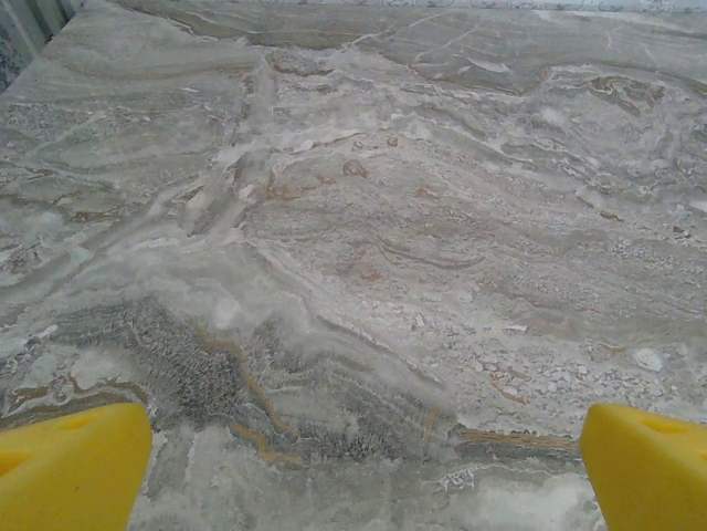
Seen from the camera, the surface at (363, 159) lies at a depth of 10 inches.
Comparing the surface at (12, 157) and the surface at (196, 389), the smaller distance from the camera belongs to the surface at (196, 389).
Comparing the surface at (340, 69) and the surface at (485, 160), the more distant object is the surface at (340, 69).
The surface at (439, 269) has a depth from the camera of 8 inches.
Seen from the camera, the surface at (78, 332) lies at a depth of 7 inches.
